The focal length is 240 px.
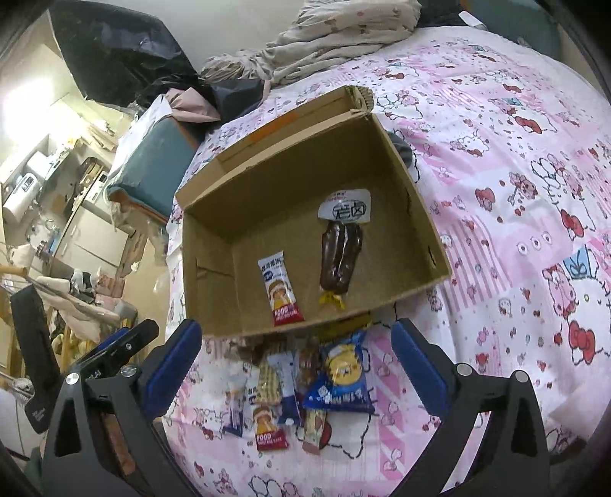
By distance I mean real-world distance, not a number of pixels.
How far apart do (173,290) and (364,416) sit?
1.511 ft

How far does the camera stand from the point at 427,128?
0.309 meters

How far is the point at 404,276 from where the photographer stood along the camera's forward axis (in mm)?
246

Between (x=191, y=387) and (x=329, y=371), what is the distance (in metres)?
0.266

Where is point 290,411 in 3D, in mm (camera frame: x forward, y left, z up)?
(218, 6, -173)

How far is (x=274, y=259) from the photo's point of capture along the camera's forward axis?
323 millimetres

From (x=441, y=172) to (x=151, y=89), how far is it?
1186 millimetres

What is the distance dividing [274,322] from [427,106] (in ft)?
1.532

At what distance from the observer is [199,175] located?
374 millimetres

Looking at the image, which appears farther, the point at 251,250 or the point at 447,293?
the point at 251,250

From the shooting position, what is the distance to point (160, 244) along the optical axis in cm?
76.2

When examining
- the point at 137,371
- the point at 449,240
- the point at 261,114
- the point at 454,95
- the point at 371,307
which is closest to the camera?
the point at 137,371

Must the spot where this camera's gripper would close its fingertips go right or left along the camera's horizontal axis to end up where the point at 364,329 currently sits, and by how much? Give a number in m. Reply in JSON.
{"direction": "right", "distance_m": 0.067}

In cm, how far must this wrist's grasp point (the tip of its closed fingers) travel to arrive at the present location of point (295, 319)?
17.0

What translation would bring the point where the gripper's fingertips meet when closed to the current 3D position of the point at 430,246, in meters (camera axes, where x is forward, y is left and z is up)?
(0.064, -0.124, 0.044)

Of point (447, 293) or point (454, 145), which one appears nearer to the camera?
point (447, 293)

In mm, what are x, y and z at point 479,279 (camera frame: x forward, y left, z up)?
(193, -195, -26)

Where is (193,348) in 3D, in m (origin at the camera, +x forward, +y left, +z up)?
(0.095, 0.047, -0.043)

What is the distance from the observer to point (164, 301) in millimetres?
1329

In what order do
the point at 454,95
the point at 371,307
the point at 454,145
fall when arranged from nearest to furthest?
1. the point at 371,307
2. the point at 454,145
3. the point at 454,95

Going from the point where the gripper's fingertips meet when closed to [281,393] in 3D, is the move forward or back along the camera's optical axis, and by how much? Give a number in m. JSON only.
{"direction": "forward", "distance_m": 0.106}

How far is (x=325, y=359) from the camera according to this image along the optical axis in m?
0.214

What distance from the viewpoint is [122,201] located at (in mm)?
501

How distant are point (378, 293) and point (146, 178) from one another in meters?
0.653

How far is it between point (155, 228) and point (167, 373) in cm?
83.2

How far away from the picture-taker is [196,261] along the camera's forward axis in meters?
0.303

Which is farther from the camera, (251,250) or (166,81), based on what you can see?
(166,81)
